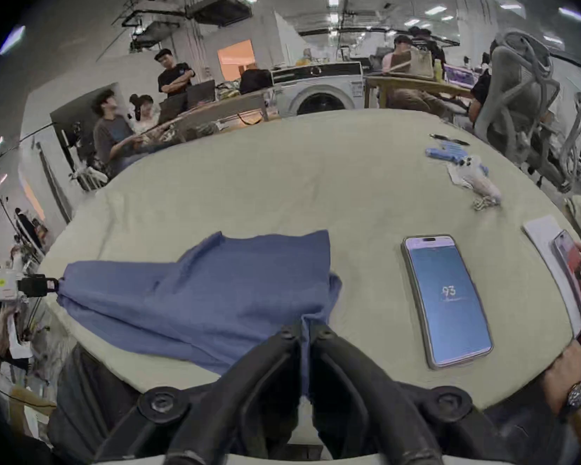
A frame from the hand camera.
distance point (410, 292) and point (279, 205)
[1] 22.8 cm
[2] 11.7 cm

[1] 22.8 cm

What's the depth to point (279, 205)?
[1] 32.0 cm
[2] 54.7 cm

[1] 32.0 cm

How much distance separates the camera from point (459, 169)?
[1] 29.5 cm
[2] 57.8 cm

[1] 29.5 cm

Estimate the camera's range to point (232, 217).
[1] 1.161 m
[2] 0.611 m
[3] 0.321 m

[3] 0.321 m

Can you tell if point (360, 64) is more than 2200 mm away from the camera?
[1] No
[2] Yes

[1] No

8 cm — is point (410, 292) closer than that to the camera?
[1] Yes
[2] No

[2] No

